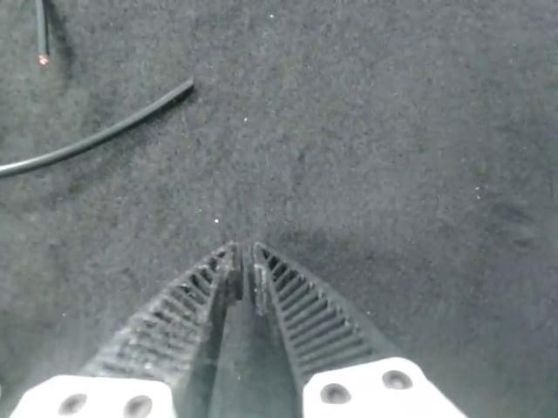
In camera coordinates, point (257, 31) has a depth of 0.15 m.
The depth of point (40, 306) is 0.13 m.
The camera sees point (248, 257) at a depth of 0.14 m.
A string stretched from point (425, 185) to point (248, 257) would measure 0.07 m.
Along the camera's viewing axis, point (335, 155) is 0.14 m out.
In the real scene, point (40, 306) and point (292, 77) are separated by 0.12 m, point to point.
